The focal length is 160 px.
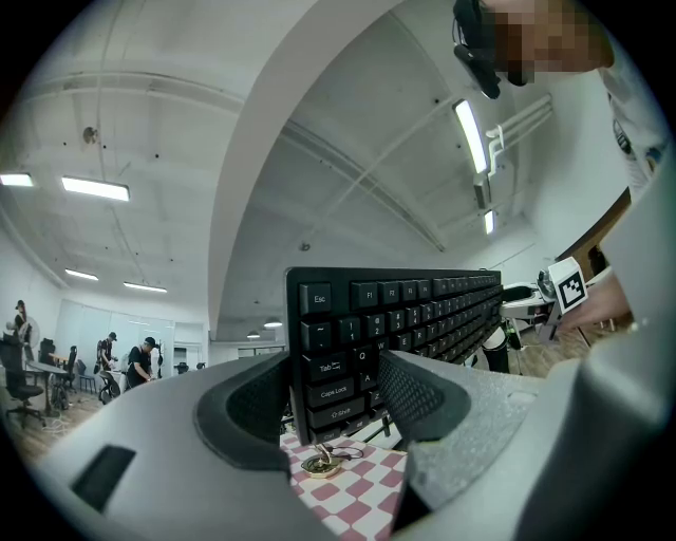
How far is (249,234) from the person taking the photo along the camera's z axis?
2.915 m

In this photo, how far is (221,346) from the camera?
19.620 feet

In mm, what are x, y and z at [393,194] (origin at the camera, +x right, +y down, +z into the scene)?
(1017, -1385, 2641)

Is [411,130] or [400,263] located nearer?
[411,130]

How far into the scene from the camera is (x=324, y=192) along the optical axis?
8.189 feet

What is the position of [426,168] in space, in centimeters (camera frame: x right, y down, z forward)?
(151.8, -176.0, 224.7)

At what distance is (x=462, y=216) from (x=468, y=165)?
1.740m

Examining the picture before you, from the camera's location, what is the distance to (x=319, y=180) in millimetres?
2261

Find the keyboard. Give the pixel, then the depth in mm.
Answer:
[407,318], 126 mm

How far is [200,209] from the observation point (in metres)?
2.167

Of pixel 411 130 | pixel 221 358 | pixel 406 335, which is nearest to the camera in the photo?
pixel 406 335

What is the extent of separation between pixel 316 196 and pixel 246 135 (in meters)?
2.033

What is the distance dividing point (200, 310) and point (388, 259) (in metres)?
6.396

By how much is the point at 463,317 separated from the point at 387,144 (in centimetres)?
251.2

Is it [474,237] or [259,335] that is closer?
[474,237]

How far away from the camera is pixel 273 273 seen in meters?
4.362

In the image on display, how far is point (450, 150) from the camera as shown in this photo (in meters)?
1.911

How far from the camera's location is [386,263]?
17.329ft
